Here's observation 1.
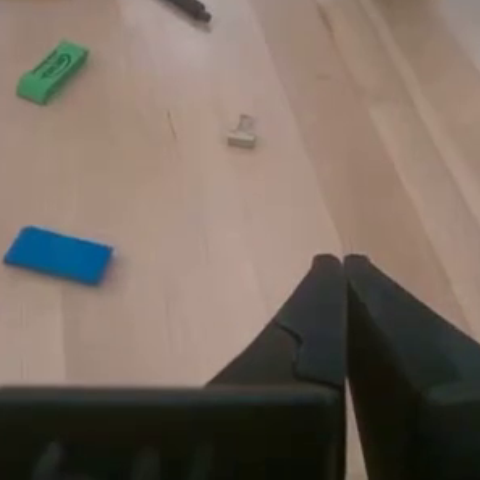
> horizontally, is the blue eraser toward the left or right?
left
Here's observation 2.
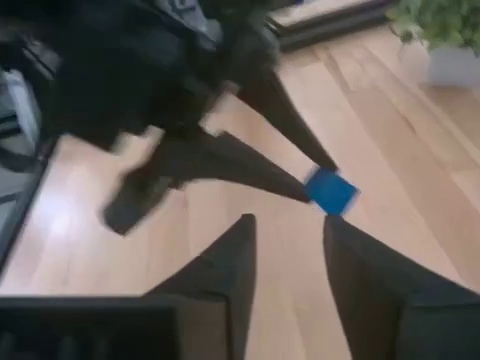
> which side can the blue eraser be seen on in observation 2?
right
